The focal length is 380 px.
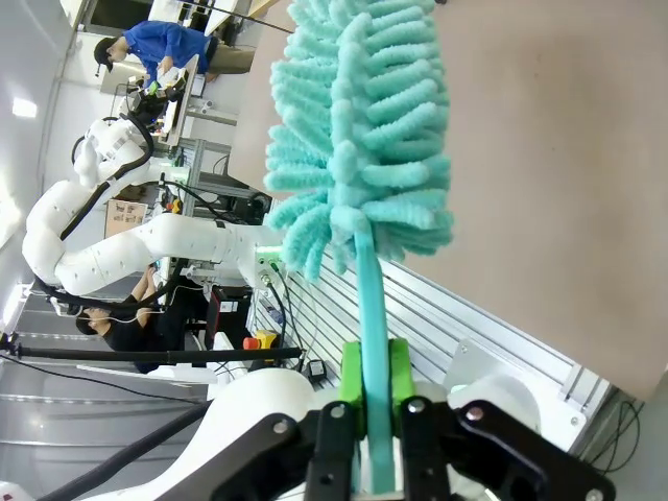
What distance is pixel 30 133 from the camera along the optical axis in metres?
3.54

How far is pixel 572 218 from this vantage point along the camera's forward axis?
1.005 feet

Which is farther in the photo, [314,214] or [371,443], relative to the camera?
[314,214]

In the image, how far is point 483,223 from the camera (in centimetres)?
39.5

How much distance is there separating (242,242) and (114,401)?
3335 millimetres

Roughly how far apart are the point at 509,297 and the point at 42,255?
0.97 metres

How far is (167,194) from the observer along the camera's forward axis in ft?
8.60

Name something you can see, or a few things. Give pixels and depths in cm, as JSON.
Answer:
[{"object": "teal duster", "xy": [360, 136], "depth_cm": 13.4}, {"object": "table", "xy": [564, 158], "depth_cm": 31.3}]

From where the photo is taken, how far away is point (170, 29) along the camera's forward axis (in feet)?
6.82

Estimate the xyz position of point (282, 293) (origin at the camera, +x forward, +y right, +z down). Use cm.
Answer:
(104.5, -12.1, 9.3)

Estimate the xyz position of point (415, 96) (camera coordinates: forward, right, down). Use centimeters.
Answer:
(12.9, 3.3, -6.1)

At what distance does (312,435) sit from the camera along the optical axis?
0.10 metres

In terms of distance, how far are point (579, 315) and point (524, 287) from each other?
0.223 ft

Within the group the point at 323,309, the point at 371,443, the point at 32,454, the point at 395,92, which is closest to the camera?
the point at 371,443

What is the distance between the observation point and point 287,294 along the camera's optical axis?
1.01 m

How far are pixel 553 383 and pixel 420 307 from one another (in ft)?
0.87

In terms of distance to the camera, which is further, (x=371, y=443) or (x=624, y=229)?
(x=624, y=229)

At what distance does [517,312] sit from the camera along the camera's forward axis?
1.158ft
